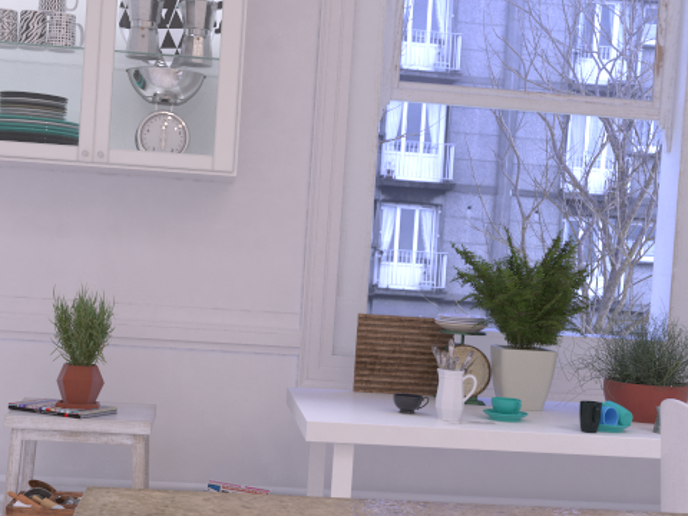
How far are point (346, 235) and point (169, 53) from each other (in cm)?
88

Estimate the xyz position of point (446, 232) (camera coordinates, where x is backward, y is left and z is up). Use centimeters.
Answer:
(-755, -61, 15)

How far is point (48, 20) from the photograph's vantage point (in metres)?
3.62

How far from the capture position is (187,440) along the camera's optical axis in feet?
13.3

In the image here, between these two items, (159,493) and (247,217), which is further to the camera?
(247,217)

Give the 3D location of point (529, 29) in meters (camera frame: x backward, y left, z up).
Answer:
(-4.33, -0.63, 0.77)

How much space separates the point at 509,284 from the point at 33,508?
141 cm

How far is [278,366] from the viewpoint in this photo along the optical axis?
13.4ft

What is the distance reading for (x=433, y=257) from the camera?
7540 millimetres

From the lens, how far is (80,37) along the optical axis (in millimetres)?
3629

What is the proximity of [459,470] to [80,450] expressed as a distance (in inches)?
48.4

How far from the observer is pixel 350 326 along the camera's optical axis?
4.16m

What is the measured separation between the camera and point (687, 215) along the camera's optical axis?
4.28m

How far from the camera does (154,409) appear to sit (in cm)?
375

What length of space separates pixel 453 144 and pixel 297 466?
3776 millimetres

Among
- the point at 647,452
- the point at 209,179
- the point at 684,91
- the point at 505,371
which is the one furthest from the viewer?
the point at 684,91

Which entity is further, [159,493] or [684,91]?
[684,91]

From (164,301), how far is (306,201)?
56cm

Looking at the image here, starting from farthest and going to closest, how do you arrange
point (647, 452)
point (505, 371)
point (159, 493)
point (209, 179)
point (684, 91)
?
point (684, 91) > point (209, 179) > point (505, 371) > point (647, 452) > point (159, 493)

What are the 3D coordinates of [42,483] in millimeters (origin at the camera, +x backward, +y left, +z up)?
(-3447, 825, -617)

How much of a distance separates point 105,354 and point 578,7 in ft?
6.43

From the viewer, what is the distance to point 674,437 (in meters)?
1.94
